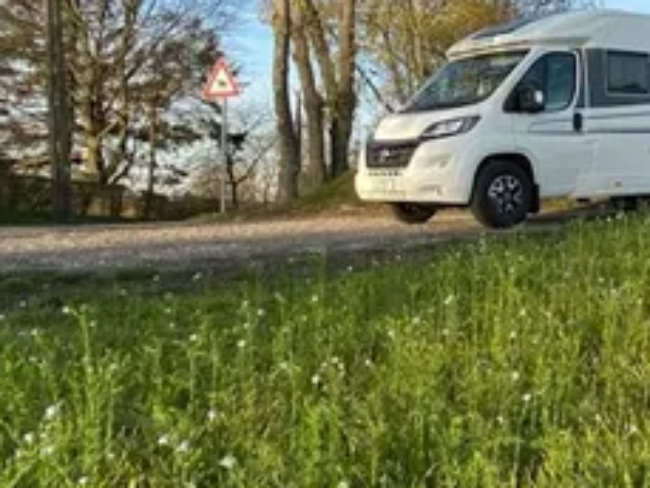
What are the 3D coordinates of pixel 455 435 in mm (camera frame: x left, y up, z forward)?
(-437, -623, 3222)

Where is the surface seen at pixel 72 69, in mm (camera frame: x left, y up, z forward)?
(7736, 5745, 34256)

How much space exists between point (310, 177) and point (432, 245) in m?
10.3

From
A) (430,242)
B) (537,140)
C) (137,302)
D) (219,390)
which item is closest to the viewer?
(219,390)

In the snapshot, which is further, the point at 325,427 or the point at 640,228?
the point at 640,228

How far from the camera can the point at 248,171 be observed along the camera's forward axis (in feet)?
126

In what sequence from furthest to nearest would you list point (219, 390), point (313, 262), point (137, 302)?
point (313, 262)
point (137, 302)
point (219, 390)

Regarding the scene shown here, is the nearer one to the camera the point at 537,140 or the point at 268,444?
the point at 268,444

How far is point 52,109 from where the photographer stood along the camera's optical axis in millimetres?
18984

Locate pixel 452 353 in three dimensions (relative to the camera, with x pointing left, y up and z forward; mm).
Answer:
(-585, -491, 4412)

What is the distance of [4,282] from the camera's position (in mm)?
7328

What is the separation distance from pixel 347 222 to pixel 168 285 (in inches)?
228

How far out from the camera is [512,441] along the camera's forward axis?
127 inches

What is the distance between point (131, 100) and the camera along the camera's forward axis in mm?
34861

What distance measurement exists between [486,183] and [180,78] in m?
25.4

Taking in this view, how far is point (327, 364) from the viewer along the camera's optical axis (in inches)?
163

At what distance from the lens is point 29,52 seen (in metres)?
33.9

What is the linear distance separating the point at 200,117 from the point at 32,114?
510 cm

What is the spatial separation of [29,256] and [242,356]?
5205 millimetres

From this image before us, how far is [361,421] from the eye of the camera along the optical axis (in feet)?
11.4

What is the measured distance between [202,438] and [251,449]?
0.25 metres

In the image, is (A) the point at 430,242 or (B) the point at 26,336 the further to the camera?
(A) the point at 430,242

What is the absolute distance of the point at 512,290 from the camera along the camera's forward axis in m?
5.53
